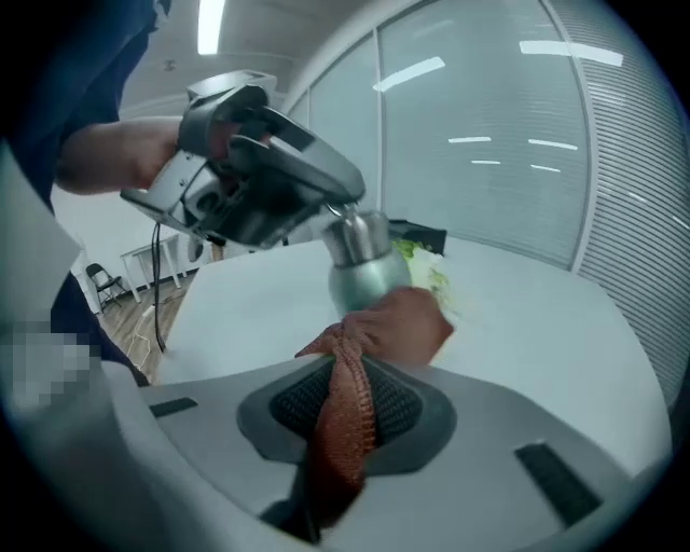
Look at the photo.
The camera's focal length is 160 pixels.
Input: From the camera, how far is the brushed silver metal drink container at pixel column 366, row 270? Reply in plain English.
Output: Relative to the camera, the brushed silver metal drink container at pixel column 366, row 270 sits at a depth of 12.8 centimeters.
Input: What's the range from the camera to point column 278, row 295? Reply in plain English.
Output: In this image, the depth of point column 278, row 295 is roughly 27.2 centimeters.
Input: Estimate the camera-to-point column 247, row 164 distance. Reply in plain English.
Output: The camera is separated from point column 247, row 164 by 10.1 centimeters.
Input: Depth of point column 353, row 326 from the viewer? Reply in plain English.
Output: From the viewpoint of this photo, point column 353, row 326 is 12.0 centimeters away.
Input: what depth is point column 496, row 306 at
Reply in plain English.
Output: From the viewpoint of this photo, point column 496, row 306 is 21.4 centimeters away.
